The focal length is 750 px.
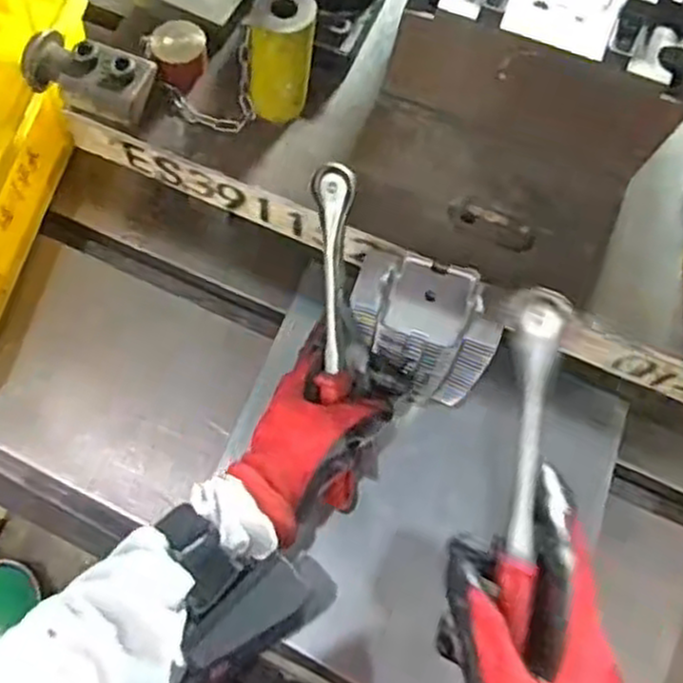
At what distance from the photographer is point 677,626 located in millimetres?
589

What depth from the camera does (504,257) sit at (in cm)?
51.9

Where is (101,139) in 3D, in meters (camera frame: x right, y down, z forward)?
(-0.179, -0.152, 0.525)

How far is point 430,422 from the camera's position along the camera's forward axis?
1.948ft

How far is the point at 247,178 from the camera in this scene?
1.674ft

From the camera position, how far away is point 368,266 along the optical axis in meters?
0.486

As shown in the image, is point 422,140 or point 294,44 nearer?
point 294,44

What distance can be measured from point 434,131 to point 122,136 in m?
0.222

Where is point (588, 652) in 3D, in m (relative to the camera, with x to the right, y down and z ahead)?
(0.101, 0.127, 0.366)

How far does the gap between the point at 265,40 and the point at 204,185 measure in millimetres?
124

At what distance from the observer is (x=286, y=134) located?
0.520m

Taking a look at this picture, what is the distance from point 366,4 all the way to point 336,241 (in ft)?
0.654

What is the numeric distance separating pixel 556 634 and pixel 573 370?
30.4 centimetres

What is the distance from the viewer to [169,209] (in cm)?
64.1

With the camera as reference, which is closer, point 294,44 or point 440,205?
point 294,44

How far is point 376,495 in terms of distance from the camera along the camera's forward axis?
580 mm

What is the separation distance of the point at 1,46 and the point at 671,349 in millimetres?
595

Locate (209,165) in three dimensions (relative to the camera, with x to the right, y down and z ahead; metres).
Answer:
(-0.095, -0.127, 0.516)

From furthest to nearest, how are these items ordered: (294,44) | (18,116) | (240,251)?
(240,251)
(18,116)
(294,44)

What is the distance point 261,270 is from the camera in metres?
0.654

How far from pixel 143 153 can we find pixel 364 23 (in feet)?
0.637

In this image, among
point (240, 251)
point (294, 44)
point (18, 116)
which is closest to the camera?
point (294, 44)
